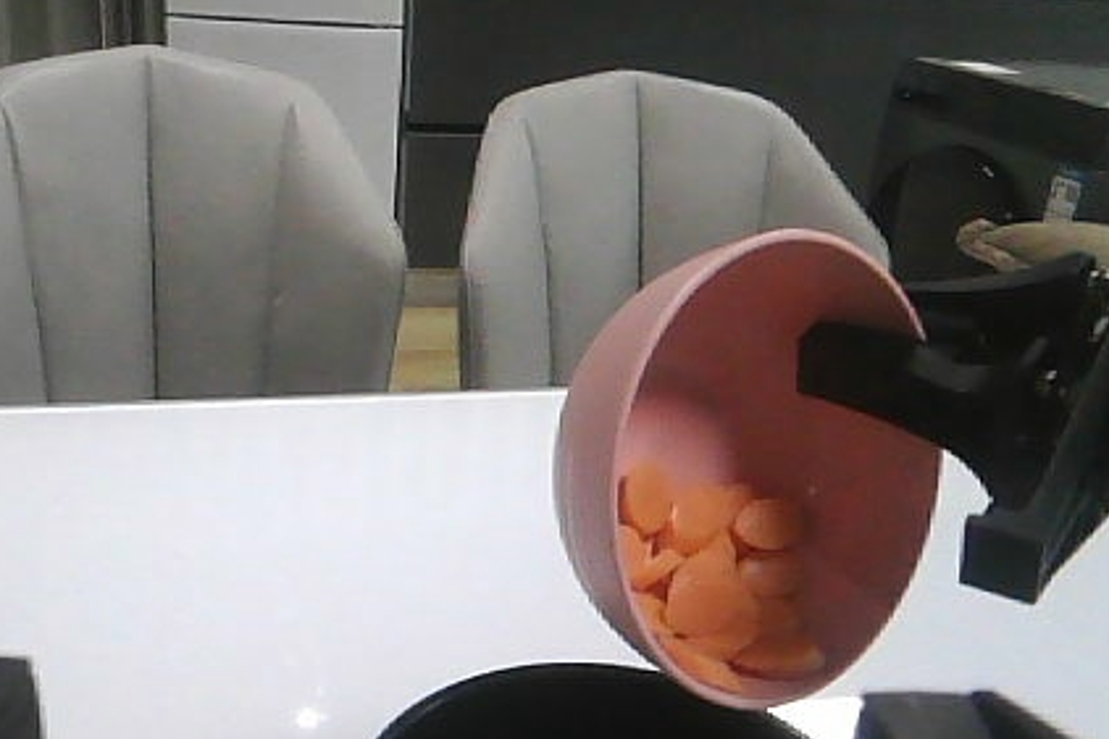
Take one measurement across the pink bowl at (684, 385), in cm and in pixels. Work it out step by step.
Physical size ≈ 12.7 cm
Edge pixels: (710, 250), (784, 701)
Size in pixels = √((784 − 710)² + (701 − 250)²) = 457 px
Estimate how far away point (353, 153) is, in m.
1.335
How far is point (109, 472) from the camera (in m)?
0.808
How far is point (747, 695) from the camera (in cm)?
35.5
